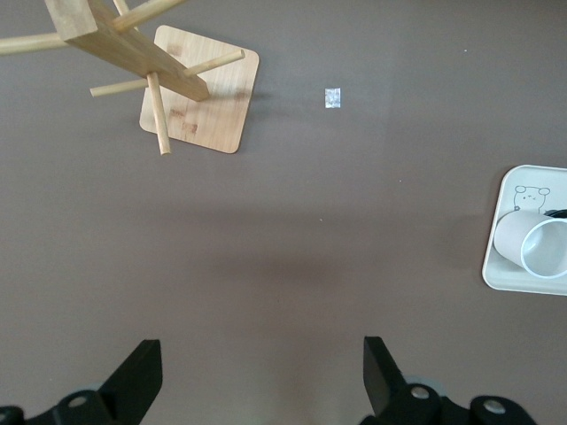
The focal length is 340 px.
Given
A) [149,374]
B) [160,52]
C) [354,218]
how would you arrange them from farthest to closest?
[354,218]
[160,52]
[149,374]

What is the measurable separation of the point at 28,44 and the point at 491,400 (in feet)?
1.045

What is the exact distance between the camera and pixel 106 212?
57.8 centimetres

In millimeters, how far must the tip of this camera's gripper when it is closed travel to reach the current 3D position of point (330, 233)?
432

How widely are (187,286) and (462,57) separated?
588 mm

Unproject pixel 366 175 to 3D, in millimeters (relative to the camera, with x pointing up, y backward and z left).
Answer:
(67, -567, -132)

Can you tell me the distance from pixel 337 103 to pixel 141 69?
32.3cm

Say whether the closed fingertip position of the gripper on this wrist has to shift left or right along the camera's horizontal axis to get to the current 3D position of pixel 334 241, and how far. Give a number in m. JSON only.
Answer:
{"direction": "right", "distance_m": 0.092}

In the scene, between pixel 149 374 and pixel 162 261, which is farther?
pixel 162 261

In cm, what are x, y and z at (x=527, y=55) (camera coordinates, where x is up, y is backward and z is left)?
(25.0, -52.9, -37.5)

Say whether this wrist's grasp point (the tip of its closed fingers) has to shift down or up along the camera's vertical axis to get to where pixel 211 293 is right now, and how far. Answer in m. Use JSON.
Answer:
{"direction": "down", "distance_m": 0.075}

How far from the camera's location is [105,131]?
553mm

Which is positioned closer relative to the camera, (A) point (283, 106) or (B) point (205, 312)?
(A) point (283, 106)

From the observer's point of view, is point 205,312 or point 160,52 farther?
point 205,312

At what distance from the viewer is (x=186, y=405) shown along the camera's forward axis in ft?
2.155

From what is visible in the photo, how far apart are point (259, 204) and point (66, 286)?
377 millimetres

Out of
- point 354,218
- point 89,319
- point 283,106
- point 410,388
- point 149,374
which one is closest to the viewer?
point 410,388

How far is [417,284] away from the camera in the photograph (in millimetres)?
606

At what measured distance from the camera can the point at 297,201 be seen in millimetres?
575

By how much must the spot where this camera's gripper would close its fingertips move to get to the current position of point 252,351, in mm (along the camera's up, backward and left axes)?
(-189, -468, 53)

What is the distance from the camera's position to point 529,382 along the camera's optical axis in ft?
2.117

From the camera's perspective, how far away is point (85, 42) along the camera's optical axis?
22.6 cm

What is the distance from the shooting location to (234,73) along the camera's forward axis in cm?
52.7

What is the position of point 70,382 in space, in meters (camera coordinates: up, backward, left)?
(-0.317, -0.646, 0.410)

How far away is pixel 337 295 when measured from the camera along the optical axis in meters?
0.609

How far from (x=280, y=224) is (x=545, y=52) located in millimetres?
494

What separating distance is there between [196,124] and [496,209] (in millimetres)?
517
